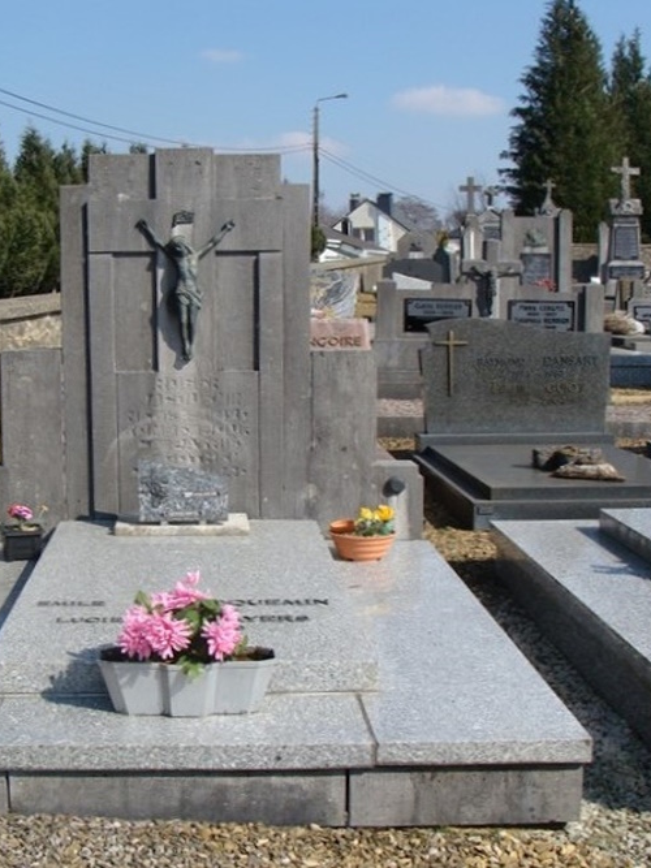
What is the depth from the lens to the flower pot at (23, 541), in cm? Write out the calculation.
Edge pixels: (1, 542), (44, 542)
Real size parallel to the image plane ≈ 23.6 cm
Size in the image = 44 - 1 = 43 px
Focal length ≈ 1290 px
Depth = focal length · real size / size in the image = 1290 · 23.6 / 43 = 708.0 cm
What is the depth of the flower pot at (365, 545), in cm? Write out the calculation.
Edge pixels: (329, 530), (392, 547)
Real size parallel to the image plane ≈ 35.8 cm
Size in the image = √((392 - 329)² + (547 - 530)²) = 65 px
Depth = focal length · real size / size in the image = 1290 · 35.8 / 65 = 710.5 cm
